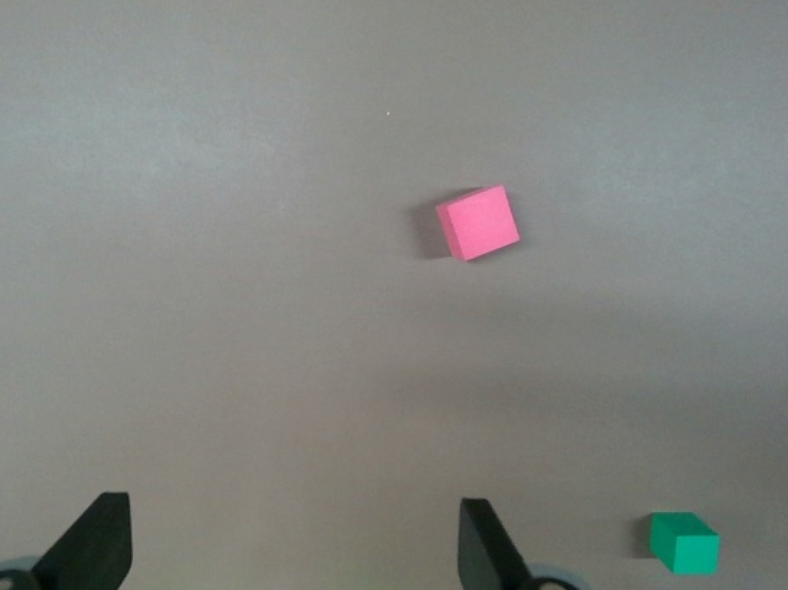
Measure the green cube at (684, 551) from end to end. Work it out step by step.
Physical span ≈ 7.0 cm
Opposite edges: (684, 512), (684, 573)
Apparent span = 573 - 512 = 61 px
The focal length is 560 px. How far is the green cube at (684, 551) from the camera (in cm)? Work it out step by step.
Distance from the camera = focal length * physical span / apparent span = 560 * 7.0 / 61 = 64.3 cm
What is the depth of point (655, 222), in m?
0.617
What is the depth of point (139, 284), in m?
0.636
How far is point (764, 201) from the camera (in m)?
0.611
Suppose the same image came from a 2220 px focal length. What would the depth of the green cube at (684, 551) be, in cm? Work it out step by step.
Distance from the camera = focal length * physical span / apparent span = 2220 * 7.0 / 61 = 254.8 cm
